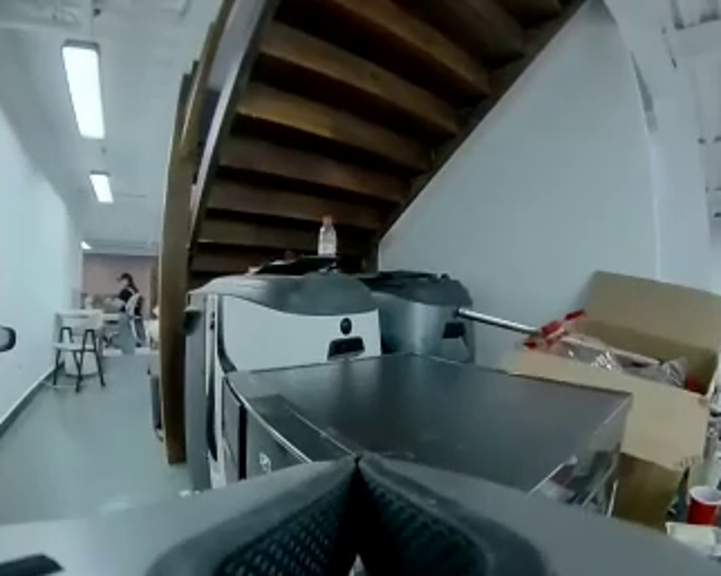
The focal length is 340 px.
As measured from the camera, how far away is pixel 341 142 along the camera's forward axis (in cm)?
154.9

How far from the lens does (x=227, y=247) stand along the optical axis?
1.95 m

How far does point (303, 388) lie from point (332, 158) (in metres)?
1.45

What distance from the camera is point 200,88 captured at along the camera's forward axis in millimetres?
1438

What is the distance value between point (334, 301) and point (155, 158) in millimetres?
3258

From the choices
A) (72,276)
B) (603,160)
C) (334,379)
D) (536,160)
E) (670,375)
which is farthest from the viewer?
(72,276)

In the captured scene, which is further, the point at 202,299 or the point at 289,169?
the point at 289,169

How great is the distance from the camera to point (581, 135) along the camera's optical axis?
1.33 meters

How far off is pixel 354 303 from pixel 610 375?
0.74m

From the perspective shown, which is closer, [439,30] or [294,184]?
[439,30]

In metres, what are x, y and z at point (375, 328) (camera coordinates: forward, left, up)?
(1.138, -0.049, -0.137)

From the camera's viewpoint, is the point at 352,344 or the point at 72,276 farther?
the point at 72,276

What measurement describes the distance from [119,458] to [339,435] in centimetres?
209.5

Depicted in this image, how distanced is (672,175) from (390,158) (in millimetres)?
1410

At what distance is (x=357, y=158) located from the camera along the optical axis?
1.78 m

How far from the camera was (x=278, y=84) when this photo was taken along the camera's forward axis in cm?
131.0

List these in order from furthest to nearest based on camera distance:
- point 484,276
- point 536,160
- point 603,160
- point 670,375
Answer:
point 484,276
point 536,160
point 603,160
point 670,375

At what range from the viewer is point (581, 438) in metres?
0.35

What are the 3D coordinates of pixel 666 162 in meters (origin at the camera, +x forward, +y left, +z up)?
(1.210, -1.433, 0.594)

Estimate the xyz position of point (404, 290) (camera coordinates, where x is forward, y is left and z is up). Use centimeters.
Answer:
(143.8, -18.7, -1.0)

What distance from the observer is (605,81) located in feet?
4.00

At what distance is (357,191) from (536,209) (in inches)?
37.58

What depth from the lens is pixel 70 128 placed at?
2.30m
